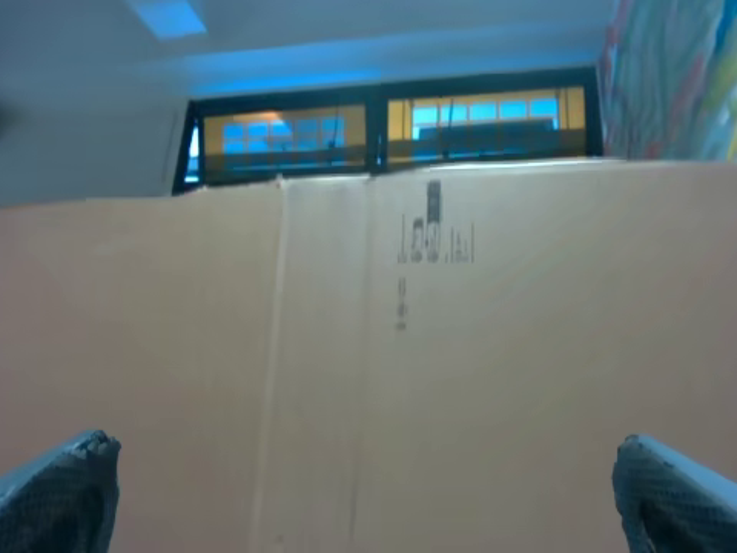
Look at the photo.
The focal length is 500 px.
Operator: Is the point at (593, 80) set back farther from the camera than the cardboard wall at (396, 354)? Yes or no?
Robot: Yes
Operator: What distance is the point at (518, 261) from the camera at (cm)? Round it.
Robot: 68 cm
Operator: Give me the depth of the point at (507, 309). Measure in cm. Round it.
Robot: 67 cm
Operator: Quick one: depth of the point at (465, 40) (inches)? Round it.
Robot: 97 in
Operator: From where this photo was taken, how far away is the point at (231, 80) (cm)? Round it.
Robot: 284 cm
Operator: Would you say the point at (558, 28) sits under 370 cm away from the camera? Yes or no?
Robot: Yes
